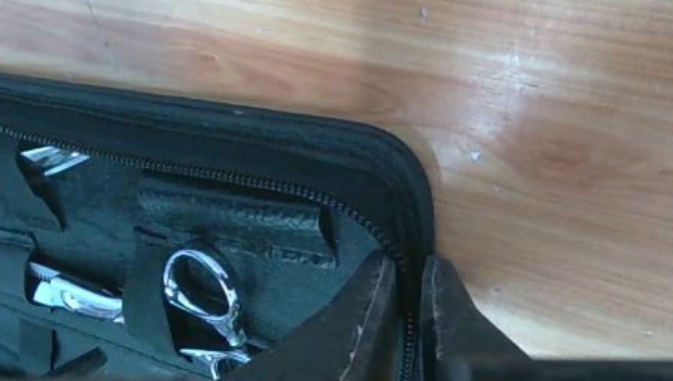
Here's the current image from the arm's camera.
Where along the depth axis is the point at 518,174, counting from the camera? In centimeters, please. 12.8
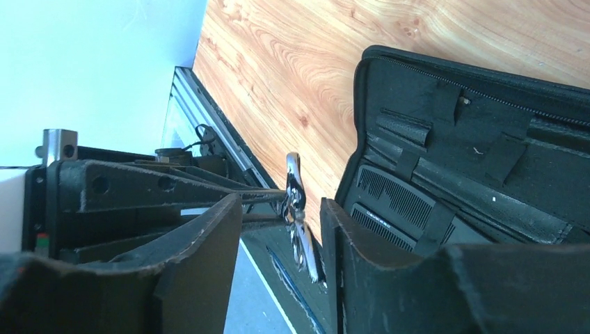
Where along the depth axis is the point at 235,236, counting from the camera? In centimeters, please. 13.8
